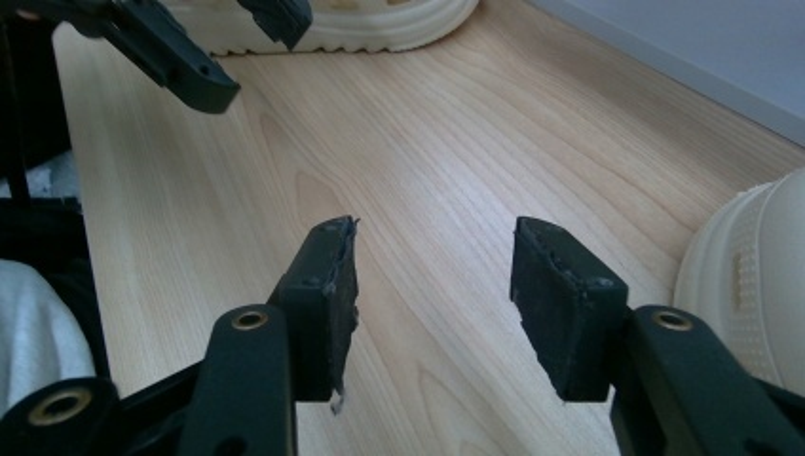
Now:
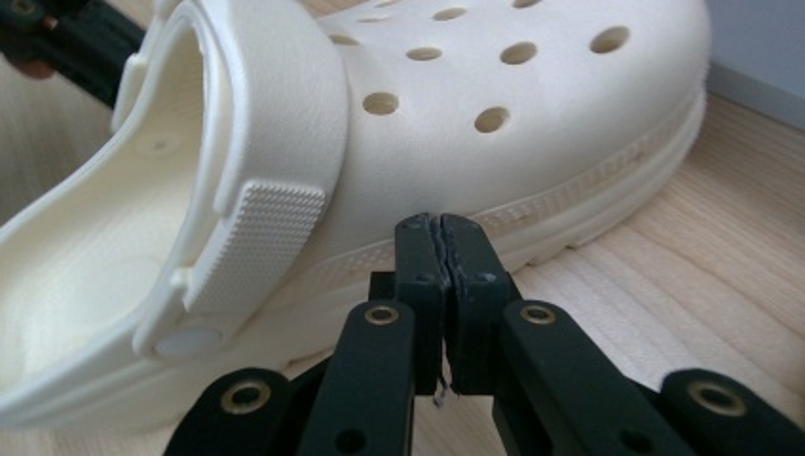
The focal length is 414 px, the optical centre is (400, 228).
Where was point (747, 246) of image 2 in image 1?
[662, 170]
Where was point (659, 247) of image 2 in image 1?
[602, 168]
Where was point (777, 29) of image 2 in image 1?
[708, 30]
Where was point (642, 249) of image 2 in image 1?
[590, 168]
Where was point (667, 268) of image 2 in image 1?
[605, 181]
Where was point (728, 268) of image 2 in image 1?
[646, 183]
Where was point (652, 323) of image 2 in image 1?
[588, 214]
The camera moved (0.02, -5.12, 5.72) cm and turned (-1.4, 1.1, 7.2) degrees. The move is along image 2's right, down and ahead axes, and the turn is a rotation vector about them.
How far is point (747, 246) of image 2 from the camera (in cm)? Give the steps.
Match in image 1: (662, 170)
Lens distortion: small
Without the rotation = (662, 170) rotated by (1.4, -1.1, -7.2) degrees = (642, 129)
Disparity in y = 129 - 246 = -117 px
Pixels from centre = 129 - 228 = -99 px
Depth = (focal length * move down - pixels from centre * move ahead) / disparity = (414 * (-5.12) - (-99) * 5.72) / (-117) = (-2119.68 - (-566.28)) / (-117) = -1553.4 / (-117) = 13.3 cm
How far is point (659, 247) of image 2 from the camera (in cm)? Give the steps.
Match in image 1: (602, 168)
Lens distortion: small
Without the rotation = (602, 168) rotated by (1.4, -1.1, -7.2) degrees = (583, 134)
Disparity in y = 134 - 247 = -113 px
Pixels from centre = 134 - 228 = -94 px
Depth = (focal length * move down - pixels from centre * move ahead) / disparity = (414 * (-5.12) - (-94) * 5.72) / (-113) = (-2119.68 - (-537.68)) / (-113) = -1582 / (-113) = 14.0 cm
